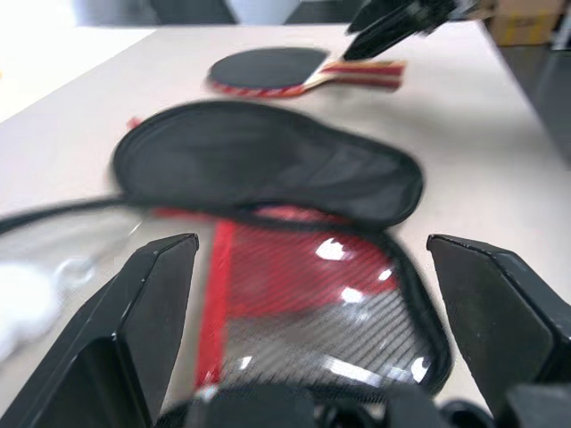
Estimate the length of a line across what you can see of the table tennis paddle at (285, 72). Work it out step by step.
Physical span: about 24.8 cm
Endpoints: (210, 72), (402, 72)
Apparent span = 402 - 210 = 192 px
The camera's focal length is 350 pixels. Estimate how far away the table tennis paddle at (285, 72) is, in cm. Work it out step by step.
Distance = focal length * physical span / apparent span = 350 * 24.8 / 192 = 45.2 cm
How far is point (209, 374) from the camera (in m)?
0.150
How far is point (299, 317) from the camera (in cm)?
18.1
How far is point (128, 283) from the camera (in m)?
0.068
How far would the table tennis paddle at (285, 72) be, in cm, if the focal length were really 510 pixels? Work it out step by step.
Distance = focal length * physical span / apparent span = 510 * 24.8 / 192 = 65.9 cm
